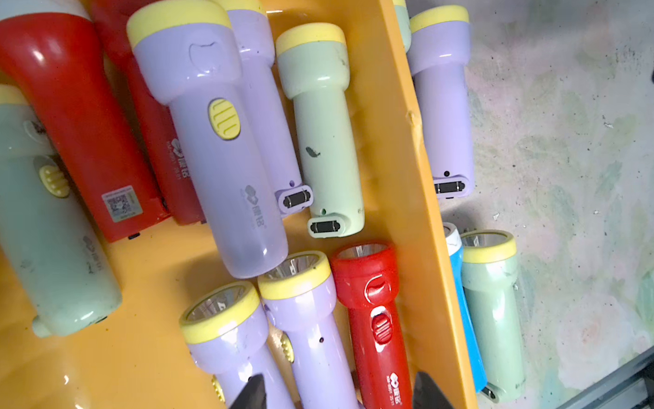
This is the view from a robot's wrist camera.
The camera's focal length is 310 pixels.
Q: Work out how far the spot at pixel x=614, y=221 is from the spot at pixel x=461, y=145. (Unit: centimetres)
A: 21.1 cm.
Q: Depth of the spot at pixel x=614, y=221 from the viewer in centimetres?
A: 29.5 cm.
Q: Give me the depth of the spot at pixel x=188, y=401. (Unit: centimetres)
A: 21.2 cm.
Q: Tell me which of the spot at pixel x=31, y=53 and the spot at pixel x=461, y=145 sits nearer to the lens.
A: The spot at pixel x=31, y=53.
